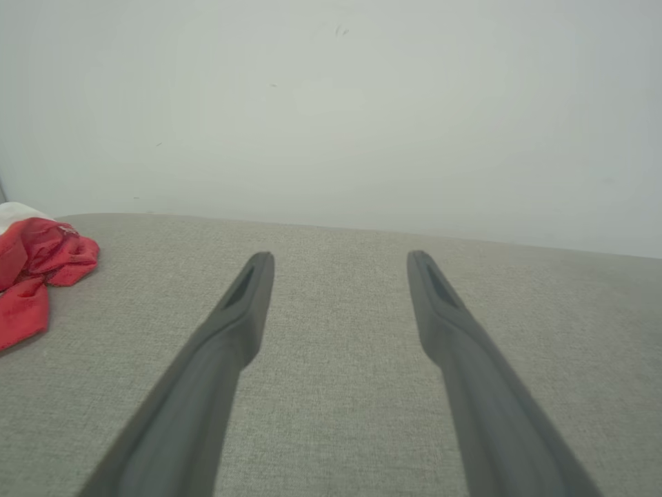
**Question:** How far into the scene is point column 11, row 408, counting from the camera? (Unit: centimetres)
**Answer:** 21.6 centimetres from the camera.

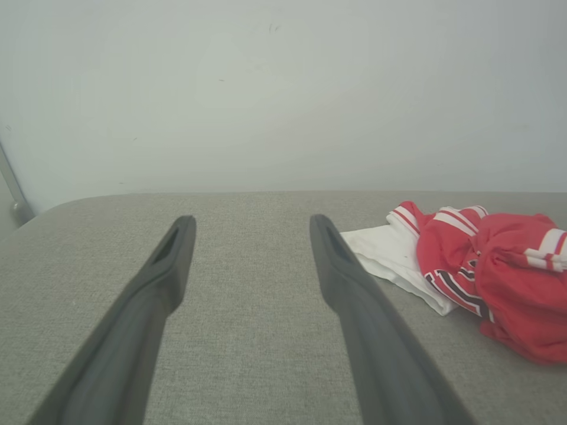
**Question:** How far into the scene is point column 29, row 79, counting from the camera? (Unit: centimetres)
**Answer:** 54.9 centimetres from the camera.

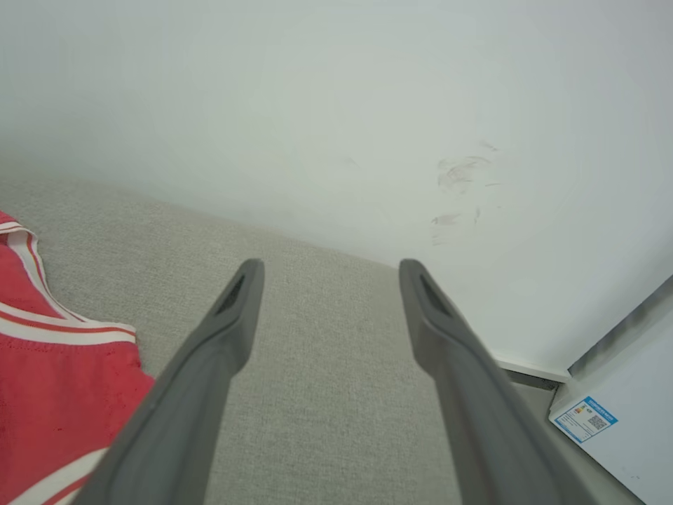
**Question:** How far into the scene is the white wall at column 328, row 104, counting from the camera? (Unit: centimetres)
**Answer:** 52.2 centimetres from the camera.

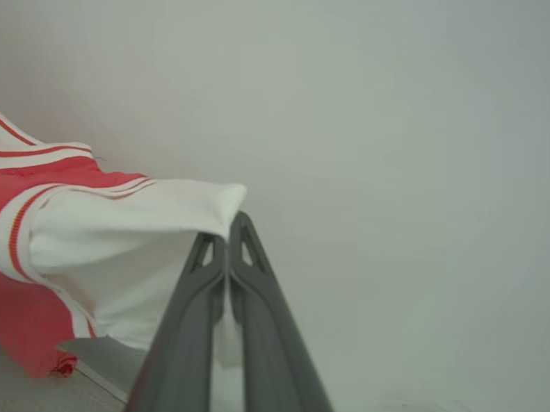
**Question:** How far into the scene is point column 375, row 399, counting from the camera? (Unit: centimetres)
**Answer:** 47.3 centimetres from the camera.

